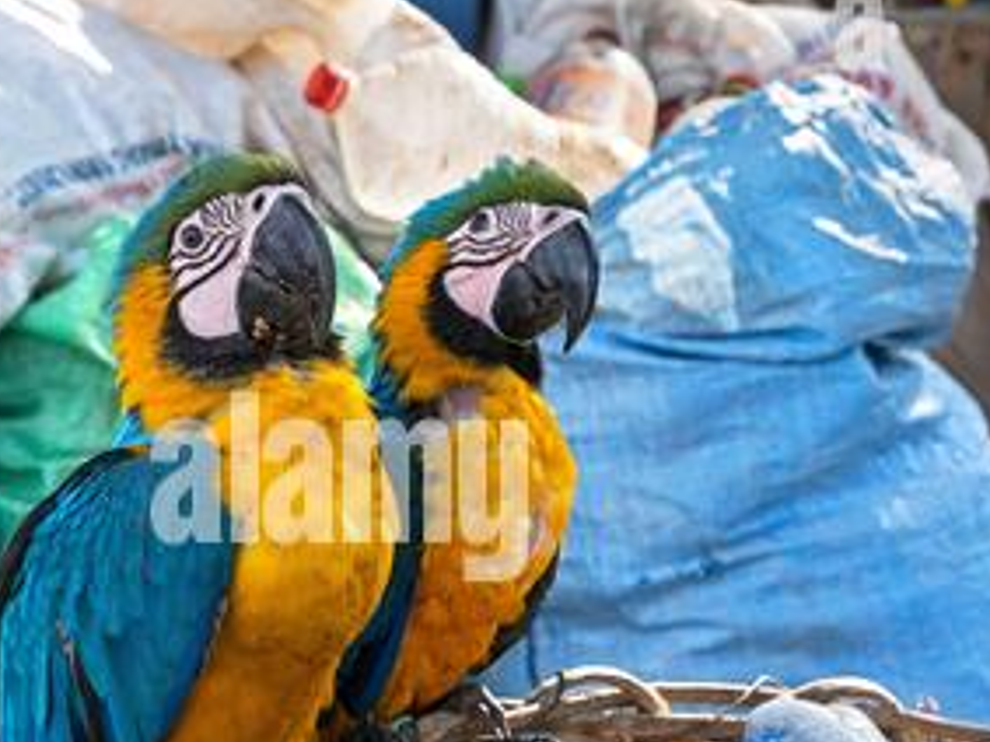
closer to camera (the white plastic sack near (886,82) vs the blue plastic sack near (788,425)) = blue plastic sack
